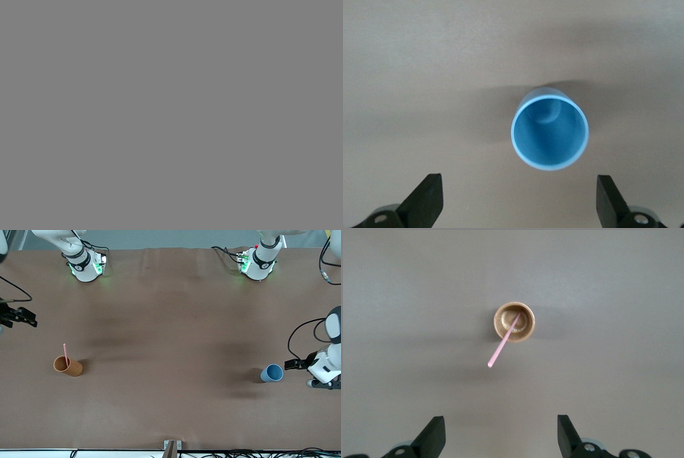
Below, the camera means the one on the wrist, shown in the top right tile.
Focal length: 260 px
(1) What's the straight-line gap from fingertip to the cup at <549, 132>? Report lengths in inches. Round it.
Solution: 7 inches
